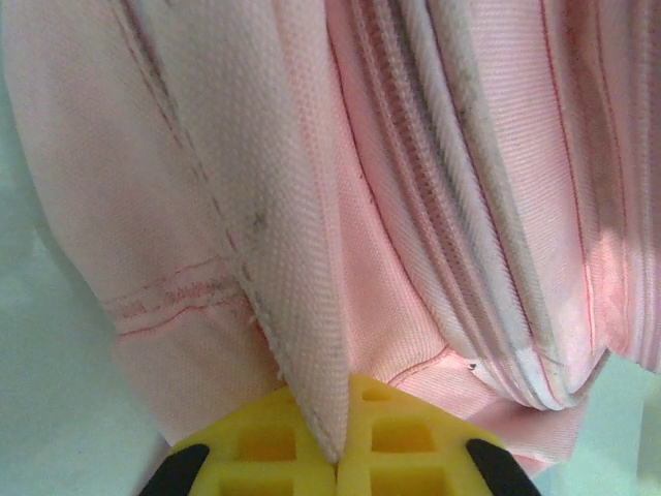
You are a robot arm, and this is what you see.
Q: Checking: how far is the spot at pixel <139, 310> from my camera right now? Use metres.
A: 0.092 metres.
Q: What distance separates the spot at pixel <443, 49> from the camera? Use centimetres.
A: 7.5 centimetres.
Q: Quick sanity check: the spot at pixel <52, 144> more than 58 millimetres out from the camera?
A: Yep.
